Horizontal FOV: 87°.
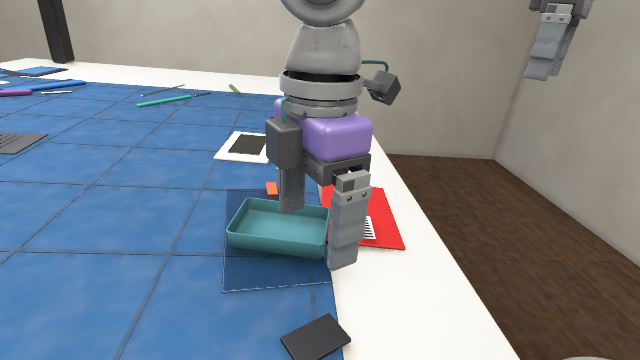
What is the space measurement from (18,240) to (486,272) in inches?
69.89

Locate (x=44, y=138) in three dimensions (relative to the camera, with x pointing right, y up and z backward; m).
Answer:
(-0.680, 0.102, -0.832)

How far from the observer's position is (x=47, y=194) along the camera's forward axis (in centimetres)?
60.9

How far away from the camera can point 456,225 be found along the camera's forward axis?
6.721 feet

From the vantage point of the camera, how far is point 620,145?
196.9 centimetres

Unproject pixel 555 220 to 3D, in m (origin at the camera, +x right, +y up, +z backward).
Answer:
(1.546, -0.266, -2.214)

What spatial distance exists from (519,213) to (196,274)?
2342 mm

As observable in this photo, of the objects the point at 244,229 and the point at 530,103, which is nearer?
the point at 244,229

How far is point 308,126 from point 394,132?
2798 mm

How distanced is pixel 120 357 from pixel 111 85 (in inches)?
52.25

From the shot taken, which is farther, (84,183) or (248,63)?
(248,63)

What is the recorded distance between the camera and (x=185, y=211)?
60.0cm

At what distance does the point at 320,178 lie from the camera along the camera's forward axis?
10.50 inches

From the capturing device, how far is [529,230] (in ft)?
6.798

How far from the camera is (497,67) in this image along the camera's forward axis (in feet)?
9.089

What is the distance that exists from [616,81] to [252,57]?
2387mm

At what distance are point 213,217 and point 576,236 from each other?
2.303 metres

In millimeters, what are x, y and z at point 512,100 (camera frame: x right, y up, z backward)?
(1660, 686, -2908)

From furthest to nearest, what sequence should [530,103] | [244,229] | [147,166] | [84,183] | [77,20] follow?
[530,103] → [77,20] → [147,166] → [84,183] → [244,229]

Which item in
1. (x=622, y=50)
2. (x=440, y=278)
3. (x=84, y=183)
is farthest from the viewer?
(x=622, y=50)

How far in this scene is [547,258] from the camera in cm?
182.8

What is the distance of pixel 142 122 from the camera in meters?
1.000

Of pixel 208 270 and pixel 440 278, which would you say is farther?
pixel 440 278
